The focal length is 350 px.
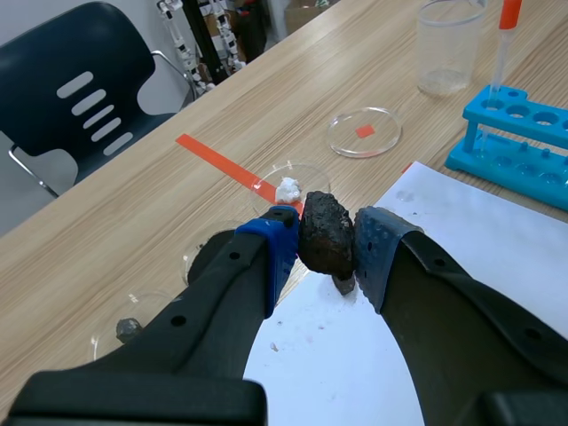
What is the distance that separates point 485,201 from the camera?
13.24 inches

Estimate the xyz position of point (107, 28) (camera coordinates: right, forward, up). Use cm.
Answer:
(-48.0, 92.3, 51.0)

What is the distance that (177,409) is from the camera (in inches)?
1.80

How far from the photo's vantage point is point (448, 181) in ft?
1.185

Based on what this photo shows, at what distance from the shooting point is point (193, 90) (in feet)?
5.690

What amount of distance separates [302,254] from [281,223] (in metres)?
0.023

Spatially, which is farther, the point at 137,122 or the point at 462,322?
the point at 137,122

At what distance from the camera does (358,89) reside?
504mm

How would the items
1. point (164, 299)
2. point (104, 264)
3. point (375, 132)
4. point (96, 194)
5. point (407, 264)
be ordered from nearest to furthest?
1. point (407, 264)
2. point (164, 299)
3. point (104, 264)
4. point (375, 132)
5. point (96, 194)

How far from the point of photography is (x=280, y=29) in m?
2.135

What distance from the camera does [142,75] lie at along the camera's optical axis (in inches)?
42.03

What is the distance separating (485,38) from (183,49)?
4.788ft

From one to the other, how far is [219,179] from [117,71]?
0.782 m

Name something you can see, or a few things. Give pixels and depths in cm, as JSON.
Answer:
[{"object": "dark mineral", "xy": [327, 232], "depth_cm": 12.8}]

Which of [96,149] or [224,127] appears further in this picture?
[96,149]

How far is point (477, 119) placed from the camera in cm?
31.5

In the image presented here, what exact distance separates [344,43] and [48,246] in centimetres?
54.8

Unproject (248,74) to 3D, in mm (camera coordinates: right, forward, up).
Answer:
(-68, 607, 254)
